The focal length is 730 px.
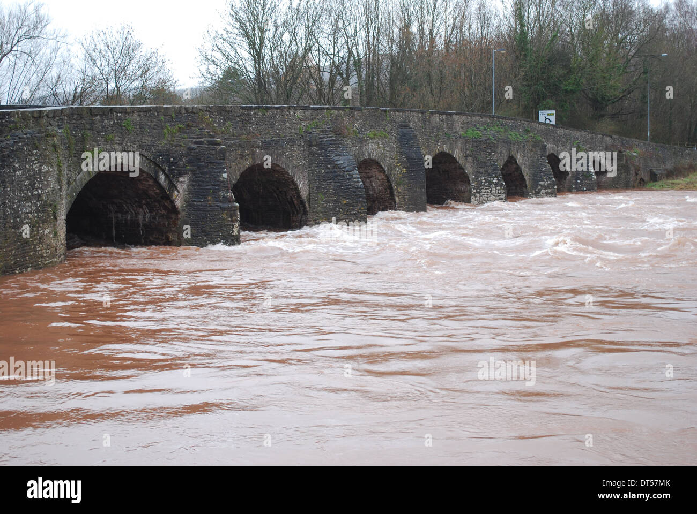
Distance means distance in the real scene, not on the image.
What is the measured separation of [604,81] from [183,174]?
3238 centimetres

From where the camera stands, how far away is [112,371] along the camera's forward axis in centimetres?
675

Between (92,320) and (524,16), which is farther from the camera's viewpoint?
(524,16)

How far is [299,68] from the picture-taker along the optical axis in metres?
31.1

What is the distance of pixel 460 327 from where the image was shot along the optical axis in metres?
8.24

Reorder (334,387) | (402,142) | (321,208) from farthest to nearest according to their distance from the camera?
(402,142), (321,208), (334,387)

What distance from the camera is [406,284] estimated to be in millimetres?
11266

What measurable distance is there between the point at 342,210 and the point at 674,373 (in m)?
14.2

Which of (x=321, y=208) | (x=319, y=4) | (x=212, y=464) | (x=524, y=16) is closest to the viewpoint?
(x=212, y=464)

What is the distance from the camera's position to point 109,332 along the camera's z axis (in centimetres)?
826

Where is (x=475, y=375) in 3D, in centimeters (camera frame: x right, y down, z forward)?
(112, 104, 647)

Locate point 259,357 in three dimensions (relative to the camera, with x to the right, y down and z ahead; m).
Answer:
(-0.87, 0.98, 7.18)

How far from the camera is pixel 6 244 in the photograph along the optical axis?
1162 centimetres

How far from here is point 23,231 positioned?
12.0m

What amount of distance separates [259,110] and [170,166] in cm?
332

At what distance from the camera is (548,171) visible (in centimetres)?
3209

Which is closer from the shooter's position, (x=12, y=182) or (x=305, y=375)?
(x=305, y=375)

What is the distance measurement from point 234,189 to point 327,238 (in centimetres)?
446

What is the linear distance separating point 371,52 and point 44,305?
2695 centimetres

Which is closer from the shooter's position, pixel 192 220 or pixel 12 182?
pixel 12 182

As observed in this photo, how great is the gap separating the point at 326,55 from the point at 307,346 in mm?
26717

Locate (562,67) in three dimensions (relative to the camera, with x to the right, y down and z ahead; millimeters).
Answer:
(12004, -10622, 41188)

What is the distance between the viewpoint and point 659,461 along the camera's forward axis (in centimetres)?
459
